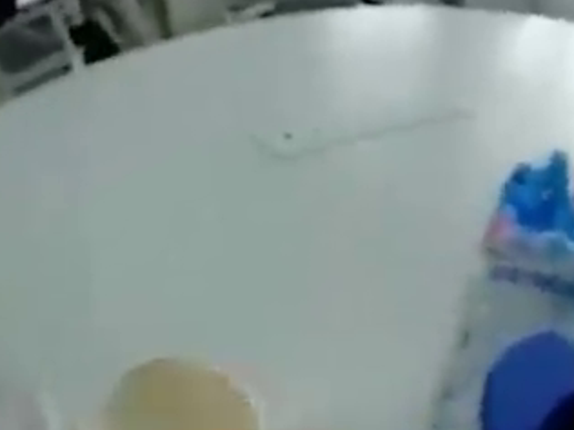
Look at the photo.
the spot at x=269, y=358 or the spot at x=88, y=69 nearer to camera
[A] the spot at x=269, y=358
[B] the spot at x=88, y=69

[A]

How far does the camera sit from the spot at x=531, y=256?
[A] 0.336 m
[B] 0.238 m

[B]

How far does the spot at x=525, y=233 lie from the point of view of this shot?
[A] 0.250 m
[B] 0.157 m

[A]

